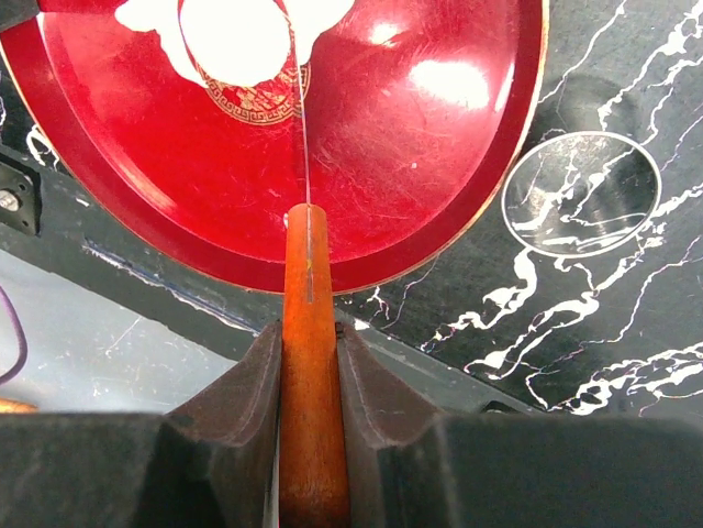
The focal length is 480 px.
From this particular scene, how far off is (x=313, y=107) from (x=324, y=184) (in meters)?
0.049

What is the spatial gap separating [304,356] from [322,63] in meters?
0.191

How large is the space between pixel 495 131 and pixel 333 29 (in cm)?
9.8

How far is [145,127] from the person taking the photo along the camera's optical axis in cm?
30.1

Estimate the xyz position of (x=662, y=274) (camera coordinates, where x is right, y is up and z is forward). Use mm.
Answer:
(183, -6, 293)

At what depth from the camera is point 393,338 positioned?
383mm

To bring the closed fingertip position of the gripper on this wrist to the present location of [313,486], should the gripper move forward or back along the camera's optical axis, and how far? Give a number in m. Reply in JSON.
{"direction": "back", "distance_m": 0.061}

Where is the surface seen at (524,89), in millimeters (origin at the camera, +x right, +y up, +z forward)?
(77, 78, 220)

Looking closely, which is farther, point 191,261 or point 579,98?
point 191,261

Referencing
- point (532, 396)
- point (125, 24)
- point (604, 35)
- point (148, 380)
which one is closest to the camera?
point (604, 35)

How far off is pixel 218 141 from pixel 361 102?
98mm

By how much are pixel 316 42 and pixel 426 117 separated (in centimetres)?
7.0

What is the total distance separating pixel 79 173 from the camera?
0.297 meters

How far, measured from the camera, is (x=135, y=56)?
0.908 feet

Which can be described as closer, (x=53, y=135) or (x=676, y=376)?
(x=53, y=135)

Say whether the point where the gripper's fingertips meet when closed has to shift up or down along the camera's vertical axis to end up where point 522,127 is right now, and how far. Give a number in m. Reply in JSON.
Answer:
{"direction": "up", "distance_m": 0.081}

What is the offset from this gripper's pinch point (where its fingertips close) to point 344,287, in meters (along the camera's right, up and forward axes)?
(0.013, 0.004, 0.165)

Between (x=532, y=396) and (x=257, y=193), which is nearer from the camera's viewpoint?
(x=257, y=193)

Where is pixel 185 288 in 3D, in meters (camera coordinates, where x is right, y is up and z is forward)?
(-0.144, -0.021, 0.402)

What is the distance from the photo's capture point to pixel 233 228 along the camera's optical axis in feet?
1.075

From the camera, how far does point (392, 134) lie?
0.272 m

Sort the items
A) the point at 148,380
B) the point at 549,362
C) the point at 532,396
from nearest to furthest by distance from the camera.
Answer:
the point at 549,362 < the point at 532,396 < the point at 148,380

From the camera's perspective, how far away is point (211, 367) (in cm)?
46.0

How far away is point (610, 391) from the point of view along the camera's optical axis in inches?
14.08

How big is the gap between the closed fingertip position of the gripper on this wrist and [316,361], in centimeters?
3.5

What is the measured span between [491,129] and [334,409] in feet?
0.638

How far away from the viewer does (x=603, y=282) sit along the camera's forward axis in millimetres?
304
